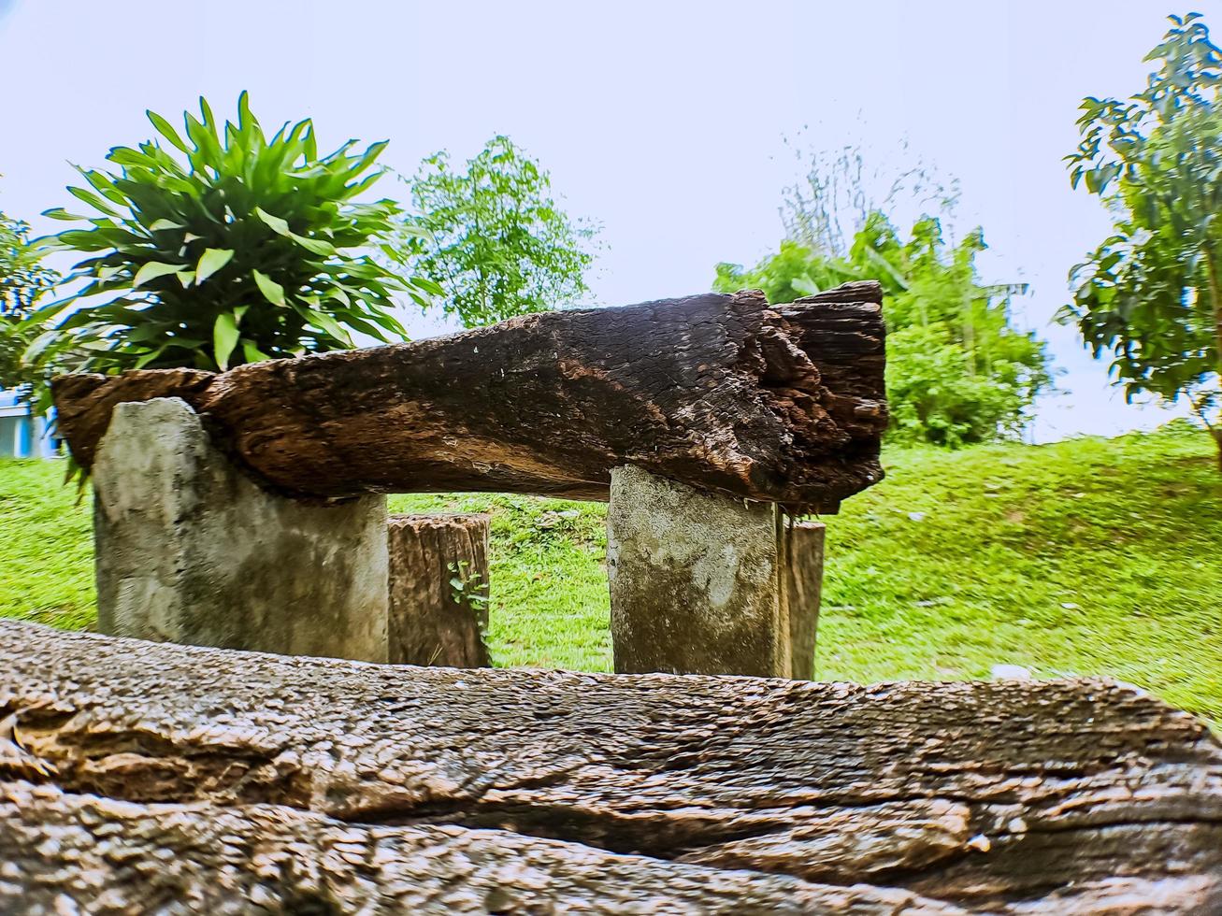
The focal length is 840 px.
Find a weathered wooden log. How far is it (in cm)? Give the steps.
Pixel: (553, 405)
Opposite edges: (59, 422), (884, 393)
Span in the image = sqrt((884 - 59)^2 + (422 - 393)^2) = 826 px
Actual span: about 143.6 cm
Distance from the camera = focal length * actual span / span in the image = 840 * 143.6 / 826 = 146.0 cm
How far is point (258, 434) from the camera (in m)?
1.828
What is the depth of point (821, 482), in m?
1.432
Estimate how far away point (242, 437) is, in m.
1.852
